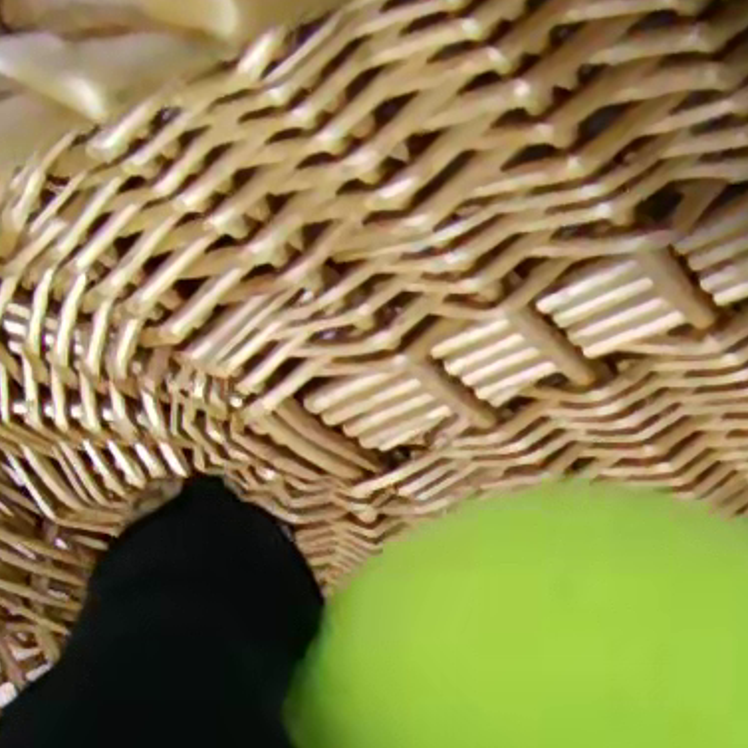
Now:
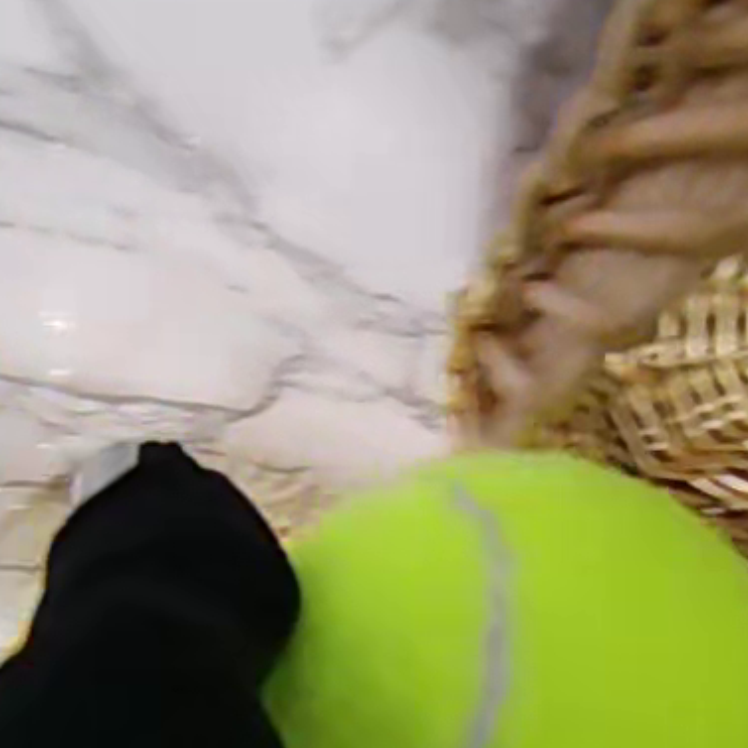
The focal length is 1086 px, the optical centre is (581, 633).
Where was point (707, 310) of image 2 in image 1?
[60, 383]
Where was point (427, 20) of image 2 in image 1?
out of view
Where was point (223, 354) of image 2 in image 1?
out of view
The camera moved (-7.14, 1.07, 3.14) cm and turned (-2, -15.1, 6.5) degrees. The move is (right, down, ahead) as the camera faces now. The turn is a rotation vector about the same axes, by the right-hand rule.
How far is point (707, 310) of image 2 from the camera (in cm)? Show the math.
Match in image 1: (60, 383)
Lens distortion: small
Corrected for the turn = (60, 383) rotated by (2, 15.1, -6.5) degrees = (352, 407)
Shift in x = 352 - 707 = -355 px
Pixels from centre = 352 - 581 = -229 px
Depth = (focal length * move right - pixels from centre * move ahead) / shift = (1086 * (-7.14) - (-229) * 3.14) / (-355) = (-7754.04 - (-719.06)) / (-355) = -7034.98 / (-355) = 19.8 cm
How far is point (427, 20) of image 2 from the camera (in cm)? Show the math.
Match in image 1: out of view, so can't triangulate
Estimated depth: about 15.4 cm
